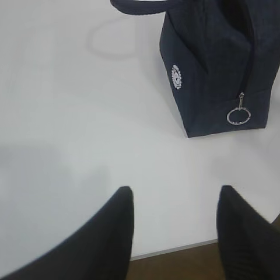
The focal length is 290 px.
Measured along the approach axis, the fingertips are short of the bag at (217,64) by twenty-two centimetres.
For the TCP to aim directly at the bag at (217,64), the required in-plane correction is five centimetres right and three centimetres up.
